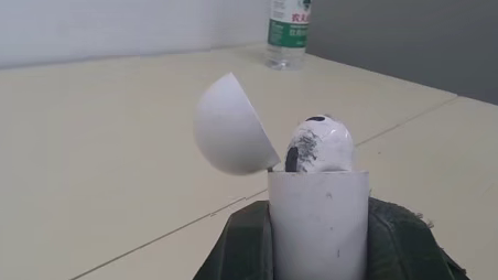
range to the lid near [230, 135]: 4 in
